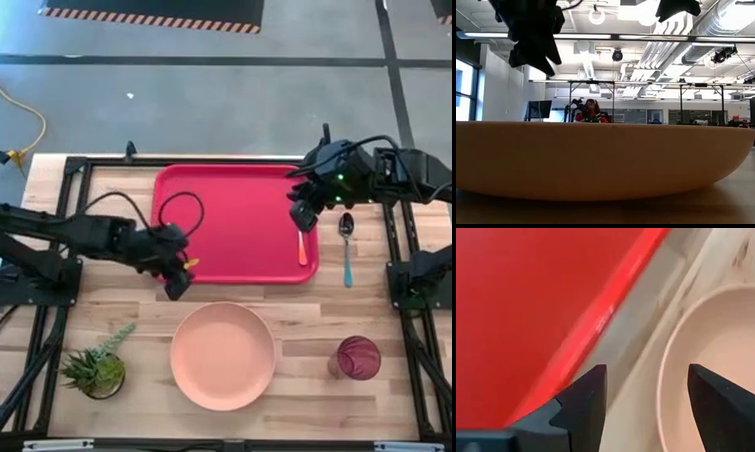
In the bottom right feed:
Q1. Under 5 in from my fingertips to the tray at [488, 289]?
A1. Nope.

